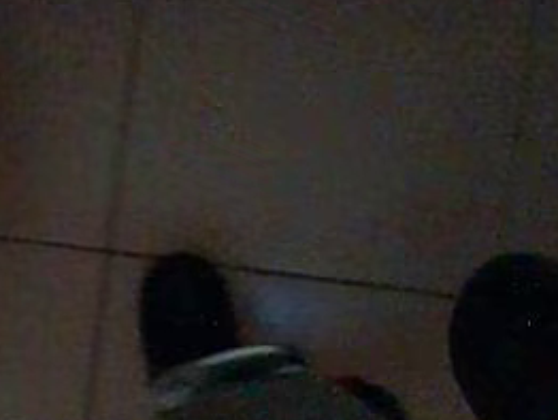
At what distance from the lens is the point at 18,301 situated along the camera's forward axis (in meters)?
0.66

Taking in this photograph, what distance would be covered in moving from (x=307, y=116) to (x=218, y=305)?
15.8 centimetres

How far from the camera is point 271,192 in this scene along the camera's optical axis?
664 mm

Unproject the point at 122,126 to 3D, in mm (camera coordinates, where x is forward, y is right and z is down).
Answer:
(655, -121, -64)

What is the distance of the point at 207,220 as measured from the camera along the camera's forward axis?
663mm

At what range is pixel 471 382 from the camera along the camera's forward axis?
10.6 centimetres

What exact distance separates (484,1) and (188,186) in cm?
25.7

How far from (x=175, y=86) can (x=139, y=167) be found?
6.8 cm

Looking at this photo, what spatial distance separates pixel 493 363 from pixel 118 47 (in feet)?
1.93

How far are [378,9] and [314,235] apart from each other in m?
0.17

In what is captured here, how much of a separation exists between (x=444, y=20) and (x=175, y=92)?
206 millimetres

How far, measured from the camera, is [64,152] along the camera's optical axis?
65.3 centimetres

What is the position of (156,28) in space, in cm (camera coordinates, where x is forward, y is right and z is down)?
(65.3, -9.4, -13.8)

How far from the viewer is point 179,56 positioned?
0.66 metres

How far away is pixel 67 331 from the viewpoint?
0.66 metres

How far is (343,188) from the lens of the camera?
0.67 m

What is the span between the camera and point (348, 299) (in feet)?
2.21

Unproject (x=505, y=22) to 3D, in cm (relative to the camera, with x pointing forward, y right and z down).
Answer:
(67.1, 16.3, -13.8)
